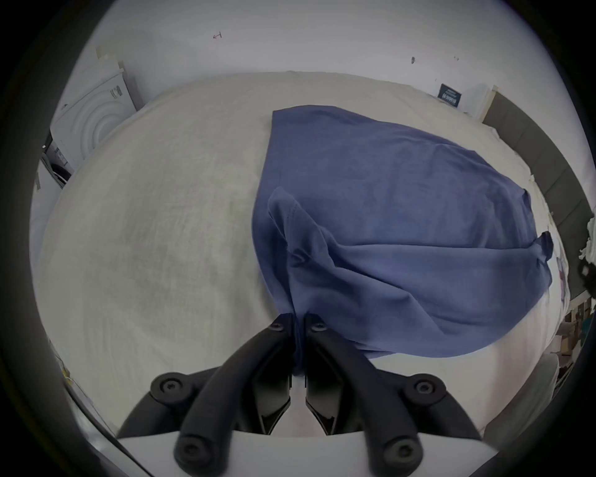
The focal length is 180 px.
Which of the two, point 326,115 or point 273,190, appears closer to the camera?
point 273,190

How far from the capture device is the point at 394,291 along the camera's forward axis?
121 millimetres

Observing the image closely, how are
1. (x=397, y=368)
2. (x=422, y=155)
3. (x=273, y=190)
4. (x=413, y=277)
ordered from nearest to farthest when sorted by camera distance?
1. (x=397, y=368)
2. (x=413, y=277)
3. (x=273, y=190)
4. (x=422, y=155)

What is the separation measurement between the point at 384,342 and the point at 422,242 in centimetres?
9.9

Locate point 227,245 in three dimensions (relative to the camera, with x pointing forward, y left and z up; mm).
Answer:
(143, 61, -5)

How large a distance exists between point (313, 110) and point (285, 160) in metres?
0.12

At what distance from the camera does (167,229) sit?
5.89 inches

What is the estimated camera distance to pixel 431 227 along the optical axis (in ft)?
0.50

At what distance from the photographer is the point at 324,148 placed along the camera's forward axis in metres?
0.20

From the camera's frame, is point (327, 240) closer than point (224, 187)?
Yes

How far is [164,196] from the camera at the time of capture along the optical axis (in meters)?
0.17

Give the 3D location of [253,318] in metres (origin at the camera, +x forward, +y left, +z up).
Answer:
(0.117, 0.033, -0.058)

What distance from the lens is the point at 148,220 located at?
15.4 cm

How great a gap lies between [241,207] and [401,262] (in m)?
0.15

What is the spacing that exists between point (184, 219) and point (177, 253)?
0.04 m

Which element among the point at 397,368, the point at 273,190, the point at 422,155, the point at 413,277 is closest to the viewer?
the point at 397,368

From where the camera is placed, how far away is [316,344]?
0.07 metres

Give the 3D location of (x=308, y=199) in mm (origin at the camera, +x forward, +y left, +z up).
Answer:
(162, -9, 37)

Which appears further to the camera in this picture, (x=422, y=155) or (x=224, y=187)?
(x=422, y=155)

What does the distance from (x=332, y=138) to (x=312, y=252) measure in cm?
16.1

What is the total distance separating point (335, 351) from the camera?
6.7 centimetres

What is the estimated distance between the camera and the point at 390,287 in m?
0.12

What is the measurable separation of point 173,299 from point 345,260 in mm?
148
